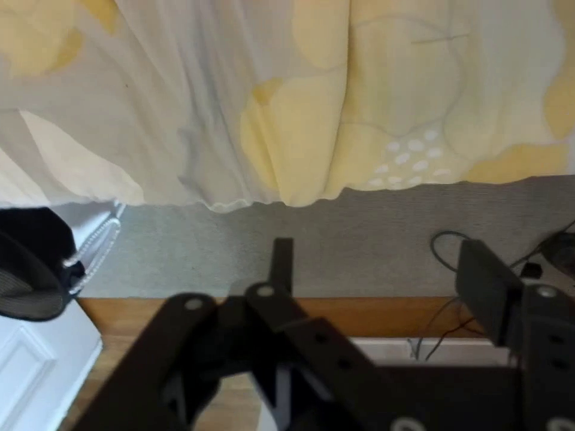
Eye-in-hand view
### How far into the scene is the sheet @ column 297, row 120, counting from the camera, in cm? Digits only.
45.8

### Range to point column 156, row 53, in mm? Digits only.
451

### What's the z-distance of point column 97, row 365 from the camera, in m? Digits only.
2.360

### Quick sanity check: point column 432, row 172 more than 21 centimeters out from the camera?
Yes

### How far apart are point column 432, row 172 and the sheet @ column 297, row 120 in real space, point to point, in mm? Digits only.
165

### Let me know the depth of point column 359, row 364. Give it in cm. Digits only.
8.6

